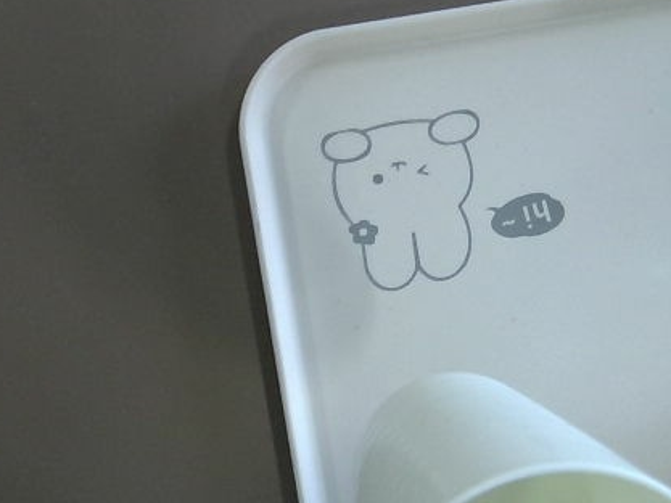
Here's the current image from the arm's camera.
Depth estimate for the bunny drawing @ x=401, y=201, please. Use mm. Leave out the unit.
283
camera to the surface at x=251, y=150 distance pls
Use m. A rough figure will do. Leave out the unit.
0.27
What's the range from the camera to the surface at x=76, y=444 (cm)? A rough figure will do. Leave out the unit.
29
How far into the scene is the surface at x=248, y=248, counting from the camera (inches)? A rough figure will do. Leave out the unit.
11
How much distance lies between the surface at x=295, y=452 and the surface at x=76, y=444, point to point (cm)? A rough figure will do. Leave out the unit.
8
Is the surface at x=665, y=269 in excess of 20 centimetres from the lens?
Yes.
